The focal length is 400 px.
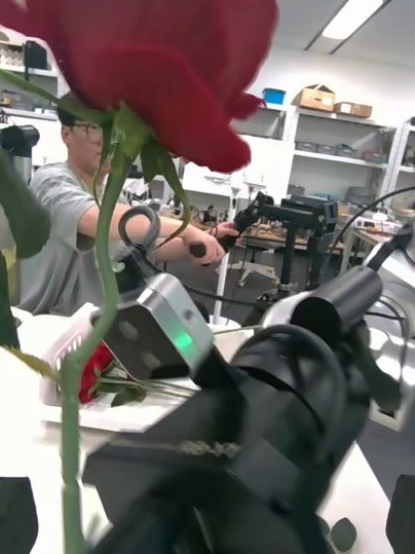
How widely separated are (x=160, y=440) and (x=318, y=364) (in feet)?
0.32

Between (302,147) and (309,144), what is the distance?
92 mm

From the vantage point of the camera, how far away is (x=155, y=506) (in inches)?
6.12

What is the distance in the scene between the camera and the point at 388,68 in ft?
16.27

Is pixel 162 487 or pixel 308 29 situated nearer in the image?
pixel 162 487

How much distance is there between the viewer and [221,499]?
14.4 centimetres

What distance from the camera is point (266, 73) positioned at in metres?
5.12

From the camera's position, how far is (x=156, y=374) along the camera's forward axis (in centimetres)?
18.6

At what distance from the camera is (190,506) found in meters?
0.15

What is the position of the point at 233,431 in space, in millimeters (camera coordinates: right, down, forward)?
(11, 67, 172)

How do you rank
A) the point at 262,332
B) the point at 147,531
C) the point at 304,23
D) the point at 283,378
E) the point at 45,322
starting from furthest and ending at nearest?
the point at 304,23 → the point at 45,322 → the point at 262,332 → the point at 283,378 → the point at 147,531

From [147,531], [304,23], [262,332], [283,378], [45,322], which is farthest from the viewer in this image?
[304,23]

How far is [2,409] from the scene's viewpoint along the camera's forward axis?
67.9 cm

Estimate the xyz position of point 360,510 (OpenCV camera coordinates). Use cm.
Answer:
(22.1, 33.9, 56.6)

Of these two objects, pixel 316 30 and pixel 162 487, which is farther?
pixel 316 30

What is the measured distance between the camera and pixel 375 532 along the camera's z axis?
530mm

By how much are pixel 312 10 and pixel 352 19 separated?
43.7 centimetres

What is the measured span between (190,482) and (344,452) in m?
0.10

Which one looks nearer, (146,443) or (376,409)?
(146,443)

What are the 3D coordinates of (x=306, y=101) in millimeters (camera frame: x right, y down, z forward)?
(1170, -2075, 4765)

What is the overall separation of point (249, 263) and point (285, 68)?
263.2 cm

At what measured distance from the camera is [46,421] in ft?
2.18

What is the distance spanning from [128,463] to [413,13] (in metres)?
5.25
